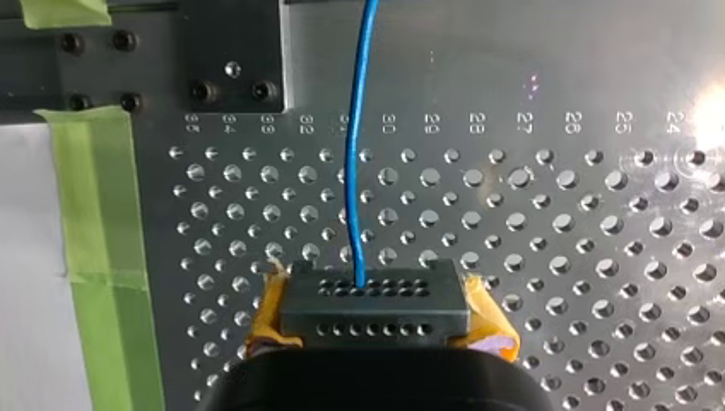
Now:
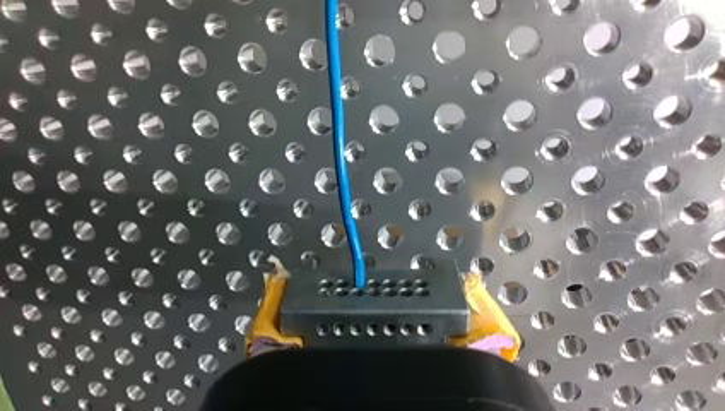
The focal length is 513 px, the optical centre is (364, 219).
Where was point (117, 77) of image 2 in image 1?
[332, 260]
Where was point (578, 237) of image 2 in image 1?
[637, 388]
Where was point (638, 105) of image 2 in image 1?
[677, 310]
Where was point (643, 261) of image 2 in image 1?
[680, 406]
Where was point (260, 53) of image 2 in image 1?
[434, 256]
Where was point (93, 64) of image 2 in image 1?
[317, 251]
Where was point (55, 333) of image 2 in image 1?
out of view
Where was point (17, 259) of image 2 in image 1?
[219, 372]
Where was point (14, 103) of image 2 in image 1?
[252, 268]
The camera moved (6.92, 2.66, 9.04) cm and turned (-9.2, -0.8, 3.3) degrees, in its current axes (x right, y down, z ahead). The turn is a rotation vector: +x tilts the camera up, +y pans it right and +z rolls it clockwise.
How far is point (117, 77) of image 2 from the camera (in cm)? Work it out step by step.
Same point in image 1: (332, 260)
Lens distortion: small
With the camera's turn undone = (332, 260) rotated by (9.2, 0.8, -3.3) degrees = (339, 179)
Parallax in x = 339 − 117 = 222 px
Pixels from centre = 339 − 364 = -25 px
Depth = (focal length × move right − pixels from centre × move ahead) / parallax = (513 × 6.92 − (-25) × 9.04) / 222 = (3549.96 − (-226)) / 222 = 3775.96 / 222 = 17.0 cm
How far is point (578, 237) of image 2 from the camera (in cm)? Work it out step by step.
Same point in image 1: (637, 388)
Lens distortion: small
With the camera's turn undone = (637, 388) rotated by (9.2, 0.8, -3.3) degrees = (643, 286)
Parallax in x = 643 − 578 = 65 px
Pixels from centre = 643 − 364 = 279 px
Depth = (focal length × move right − pixels from centre × move ahead) / parallax = (513 × 6.92 − 279 × 9.04) / 65 = (3549.96 − 2522.16) / 65 = 1027.8 / 65 = 15.8 cm
